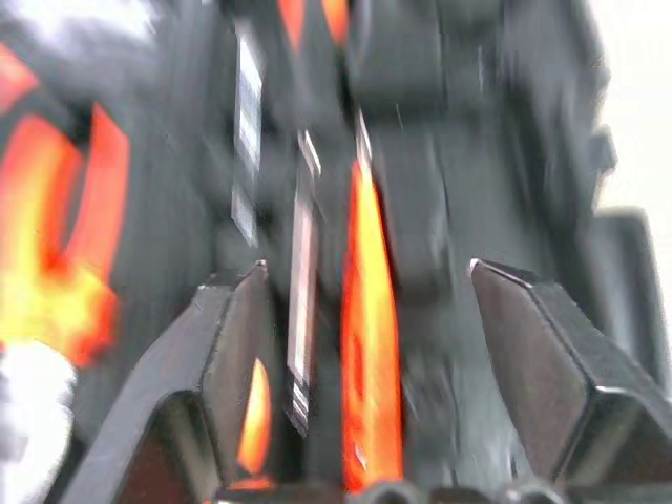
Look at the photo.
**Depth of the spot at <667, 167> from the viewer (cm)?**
Depth: 14 cm.

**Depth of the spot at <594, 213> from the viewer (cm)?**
Depth: 12 cm.

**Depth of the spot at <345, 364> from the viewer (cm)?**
Depth: 12 cm.

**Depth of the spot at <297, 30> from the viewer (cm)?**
Depth: 16 cm.

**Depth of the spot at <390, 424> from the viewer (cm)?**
Depth: 11 cm.

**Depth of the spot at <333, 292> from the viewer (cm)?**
Depth: 13 cm.

